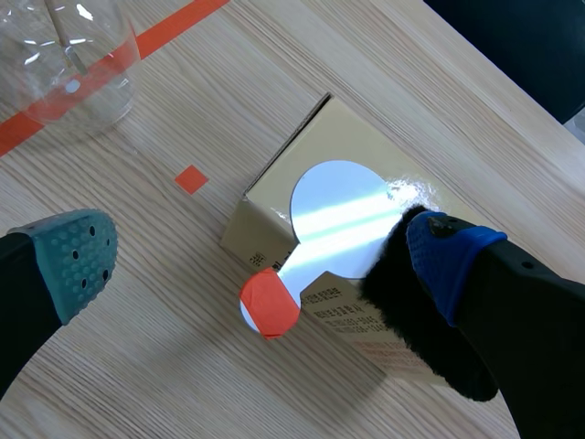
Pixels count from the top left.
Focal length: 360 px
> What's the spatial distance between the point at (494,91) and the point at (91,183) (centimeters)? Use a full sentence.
From the point at (494,91) to the point at (91,183) it is 45.3cm.
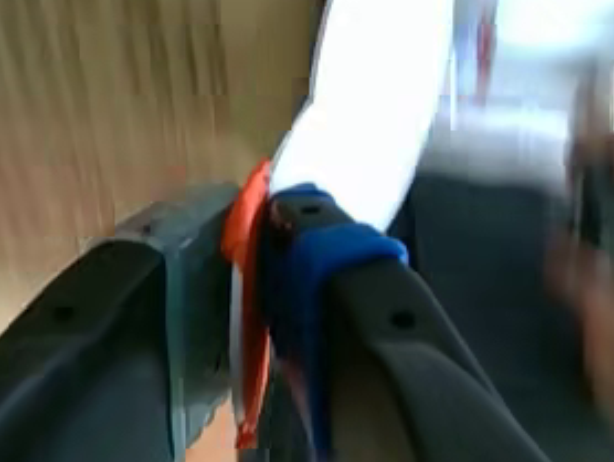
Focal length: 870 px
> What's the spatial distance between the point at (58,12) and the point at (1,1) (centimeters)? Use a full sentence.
From the point at (58,12) to the point at (1,1) it is 1.0cm.
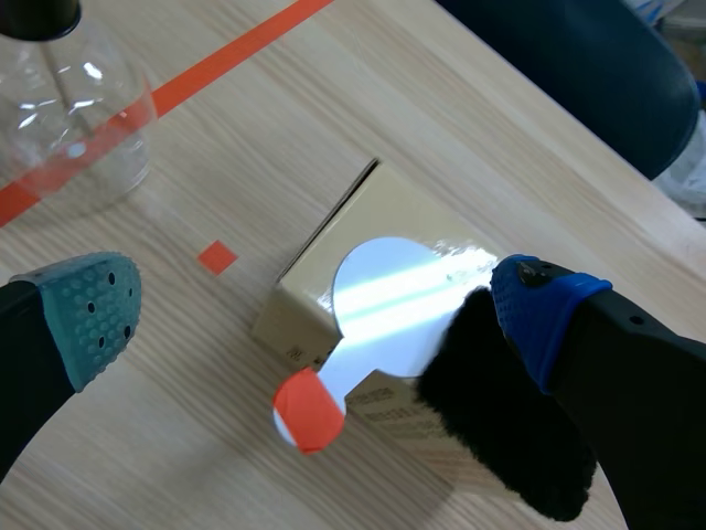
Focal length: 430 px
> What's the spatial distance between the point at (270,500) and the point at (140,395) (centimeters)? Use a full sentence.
From the point at (270,500) to the point at (140,395) it is 9.9cm.
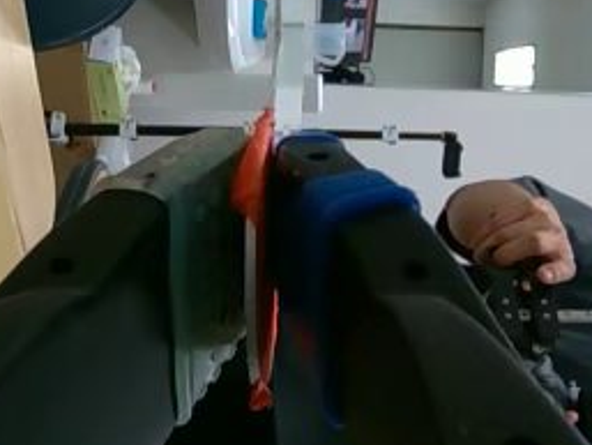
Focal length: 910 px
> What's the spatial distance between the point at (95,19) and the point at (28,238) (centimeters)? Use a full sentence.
From the point at (95,19) to the point at (28,238) it is 15.5cm.
